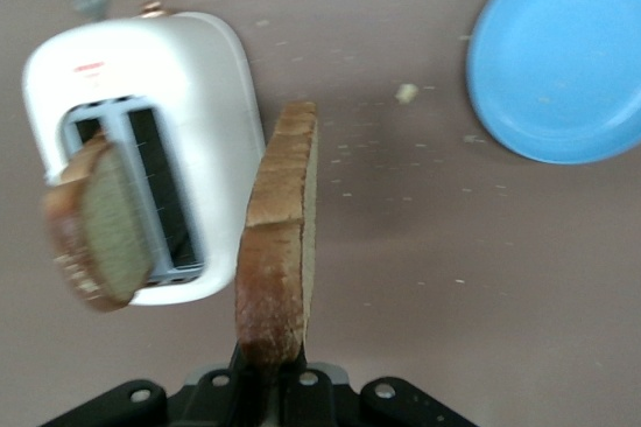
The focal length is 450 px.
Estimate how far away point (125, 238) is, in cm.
32.4
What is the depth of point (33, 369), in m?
0.617
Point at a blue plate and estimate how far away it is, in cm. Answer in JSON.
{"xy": [570, 50], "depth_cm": 41.6}
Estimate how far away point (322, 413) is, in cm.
9.8
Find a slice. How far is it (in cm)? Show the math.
Position in the image: (104, 256)
Edge pixels: (75, 154), (118, 307)
Size in the image = √((118 − 75)² + (307 − 154)²) = 159 px
Actual size ≈ 10.6 cm
Depth = focal length × actual size / size in the image = 450 × 10.6 / 159 = 30.0 cm
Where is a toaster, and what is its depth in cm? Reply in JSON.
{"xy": [163, 81], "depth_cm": 30.3}
